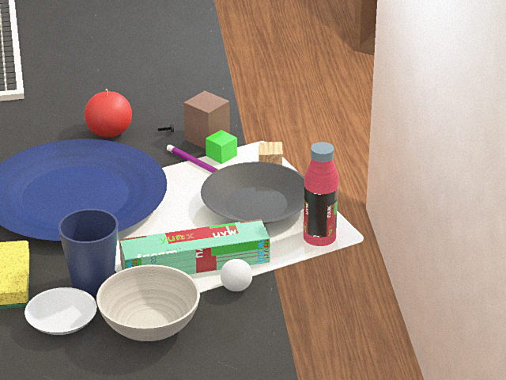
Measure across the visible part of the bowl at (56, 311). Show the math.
True size ≈ 8.8 cm
Edge pixels: (25, 311), (96, 311)
Apparent size = 96 - 25 = 71 px
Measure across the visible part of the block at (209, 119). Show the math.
True size ≈ 6.7 cm
Edge pixels: (184, 121), (229, 119)
Apparent size = sqrt((229 - 184)^2 + (121 - 119)^2) = 45 px
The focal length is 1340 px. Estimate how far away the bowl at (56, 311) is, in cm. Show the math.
Depth = focal length * true size / apparent size = 1340 * 8.8 / 71 = 166.1 cm
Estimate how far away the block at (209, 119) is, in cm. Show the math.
Depth = focal length * true size / apparent size = 1340 * 6.7 / 45 = 199.5 cm
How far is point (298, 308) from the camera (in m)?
2.70
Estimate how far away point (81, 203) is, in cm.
189.2
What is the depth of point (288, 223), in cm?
185.7
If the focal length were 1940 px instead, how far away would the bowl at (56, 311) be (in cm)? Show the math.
Depth = focal length * true size / apparent size = 1940 * 8.8 / 71 = 240.5 cm
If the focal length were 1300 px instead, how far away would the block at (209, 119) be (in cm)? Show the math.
Depth = focal length * true size / apparent size = 1300 * 6.7 / 45 = 193.6 cm
